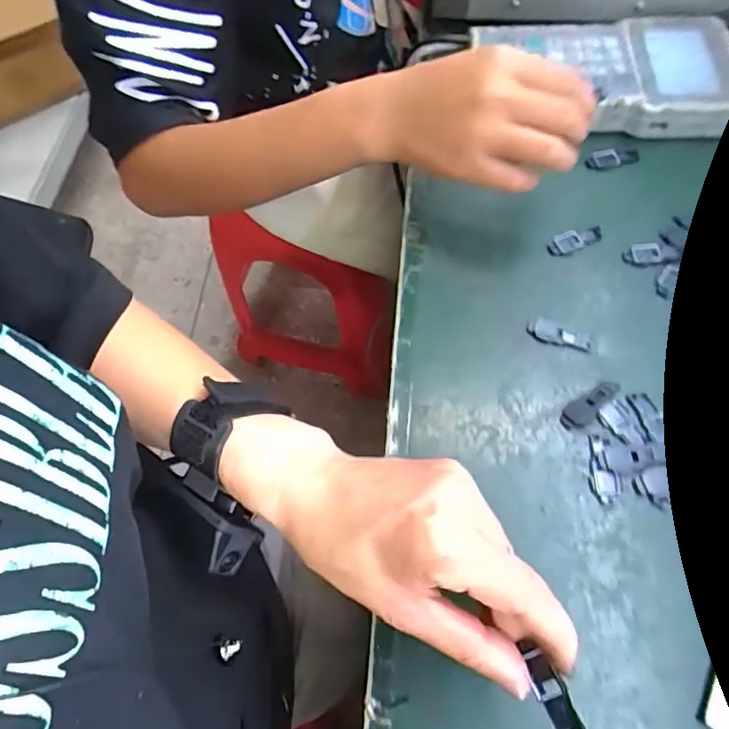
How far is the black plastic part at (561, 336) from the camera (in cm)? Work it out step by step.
Edge pixels: (528, 323), (590, 351)
Physical span ≈ 4.4 cm
Span in the image = √((590 − 528)² + (351 − 323)²) = 68 px
Focal length ≈ 530 px
Distance = focal length × physical span ÷ span in the image = 530 × 4.4 ÷ 68 = 34.3 cm
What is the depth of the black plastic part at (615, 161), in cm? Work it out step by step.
Edge pixels: (584, 164), (638, 153)
Physical span ≈ 4.3 cm
Span in the image = √((638 − 584)² + (164 − 153)²) = 55 px
Distance = focal length × physical span ÷ span in the image = 530 × 4.3 ÷ 55 = 41.4 cm
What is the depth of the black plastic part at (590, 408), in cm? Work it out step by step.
Edge pixels: (561, 424), (619, 385)
Physical span ≈ 4.2 cm
Span in the image = √((619 − 561)² + (424 − 385)²) = 70 px
Distance = focal length × physical span ÷ span in the image = 530 × 4.2 ÷ 70 = 31.8 cm
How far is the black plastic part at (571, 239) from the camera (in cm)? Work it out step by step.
Edge pixels: (547, 251), (601, 231)
Physical span ≈ 4.1 cm
Span in the image = √((601 − 547)² + (251 − 231)²) = 58 px
Distance = focal length × physical span ÷ span in the image = 530 × 4.1 ÷ 58 = 37.5 cm
